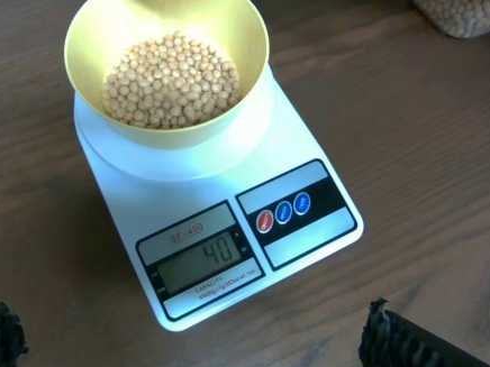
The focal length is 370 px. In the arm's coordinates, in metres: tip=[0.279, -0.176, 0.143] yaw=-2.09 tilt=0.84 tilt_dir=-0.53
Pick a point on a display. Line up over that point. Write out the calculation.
Display: at (212, 254)
Spot straight below the gripper: (191, 342)
Offset right in the picture ≈ 0.014 m
Offset up in the picture ≈ 0.053 m
Picture right, in the arm's axes = (cos(yaw), sin(yaw)) = (cos(-2.09), sin(-2.09)) = (-0.496, -0.868)
Picture up, in the arm's axes = (-sin(yaw), cos(yaw)) = (0.868, -0.496)
Move = offset right × picture right + offset up × picture up = 0.014 × (-0.496, -0.868) + 0.053 × (0.868, -0.496) = (0.039, -0.038) m
Target = tip + move = (0.279, -0.176) + (0.039, -0.038) = (0.318, -0.214) m
Length of the move = √(0.039² + (-0.038)²) = 0.054 m
Lined up before moving (within 0.02 m)? 0.054 ≥ 0.02, so no
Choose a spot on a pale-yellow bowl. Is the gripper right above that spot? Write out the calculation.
Pale-yellow bowl: at (114, 24)
Spot straight below the gripper: (191, 342)
Offset right in the picture ≈ -0.052 m
Offset up in the picture ≈ 0.192 m
Picture right, in the arm's axes = (cos(yaw), sin(yaw)) = (cos(-2.09), sin(-2.09)) = (-0.496, -0.868)
Picture up, in the arm's axes = (-sin(yaw), cos(yaw)) = (0.868, -0.496)
Move = offset right × picture right + offset up × picture up = -0.052 × (-0.496, -0.868) + 0.192 × (0.868, -0.496) = (0.192, -0.050) m
Target = tip + move = (0.279, -0.176) + (0.192, -0.050) = (0.471, -0.226) m
Length of the move = √(0.192² + (-0.050)²) = 0.198 m
Lined up (within 0.02 m)? 0.198 ≥ 0.02, so no
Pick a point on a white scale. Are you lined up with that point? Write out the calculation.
White scale: at (233, 209)
Spot straight below the gripper: (191, 342)
Offset right in the picture ≈ 0.027 m
Offset up in the picture ≈ 0.082 m
Picture right, in the arm's axes = (cos(yaw), sin(yaw)) = (cos(-2.09), sin(-2.09)) = (-0.496, -0.868)
Picture up, in the arm's axes = (-sin(yaw), cos(yaw)) = (0.868, -0.496)
Move = offset right × picture right + offset up × picture up = 0.027 × (-0.496, -0.868) + 0.082 × (0.868, -0.496) = (0.058, -0.064) m
Target = tip + move = (0.279, -0.176) + (0.058, -0.064) = (0.337, -0.240) m
Length of the move = √(0.058² + (-0.064)²) = 0.086 m
Lined up (within 0.02 m)? 0.086 ≥ 0.02, so no
